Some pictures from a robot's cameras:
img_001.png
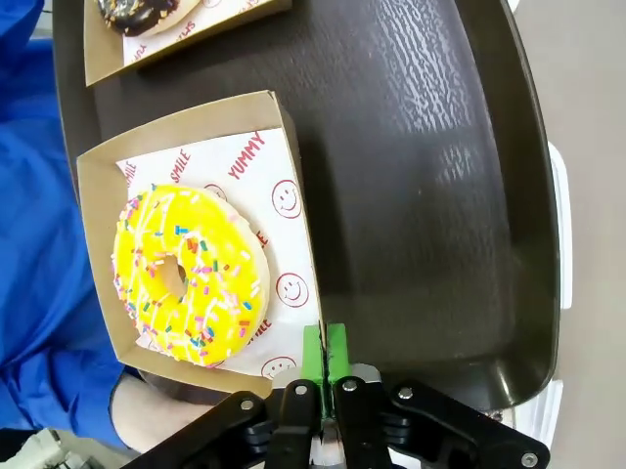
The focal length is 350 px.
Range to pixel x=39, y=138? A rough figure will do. Roughly 30 centimetres
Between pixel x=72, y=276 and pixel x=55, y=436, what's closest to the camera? Pixel x=72, y=276
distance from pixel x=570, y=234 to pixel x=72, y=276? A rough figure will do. Roughly 51 centimetres
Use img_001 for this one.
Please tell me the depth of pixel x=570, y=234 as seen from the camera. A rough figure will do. Roughly 28 centimetres
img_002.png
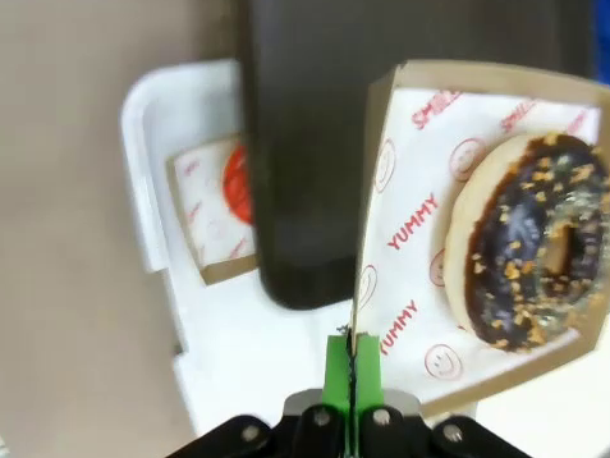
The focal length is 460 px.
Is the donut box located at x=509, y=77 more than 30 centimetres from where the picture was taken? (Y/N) N
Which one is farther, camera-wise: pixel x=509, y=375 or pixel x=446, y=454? Pixel x=509, y=375
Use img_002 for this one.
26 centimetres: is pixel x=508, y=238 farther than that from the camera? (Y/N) N
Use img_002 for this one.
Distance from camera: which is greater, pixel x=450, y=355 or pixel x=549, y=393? Pixel x=549, y=393
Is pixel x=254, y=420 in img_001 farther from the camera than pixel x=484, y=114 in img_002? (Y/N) N
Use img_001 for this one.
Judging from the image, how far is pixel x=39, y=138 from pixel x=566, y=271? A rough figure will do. Roughly 57 centimetres
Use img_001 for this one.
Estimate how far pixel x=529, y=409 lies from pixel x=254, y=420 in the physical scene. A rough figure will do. Roughly 42 centimetres
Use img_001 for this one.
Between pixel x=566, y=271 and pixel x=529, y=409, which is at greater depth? Pixel x=529, y=409
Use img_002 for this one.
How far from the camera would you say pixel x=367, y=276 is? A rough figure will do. Roughly 16 centimetres
